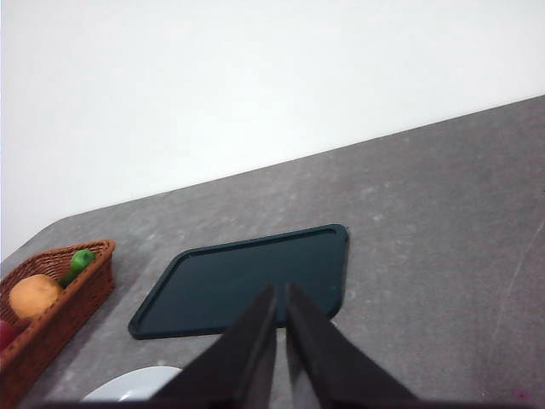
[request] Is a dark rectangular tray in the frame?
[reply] yep
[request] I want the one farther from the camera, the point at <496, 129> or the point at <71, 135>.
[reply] the point at <71, 135>
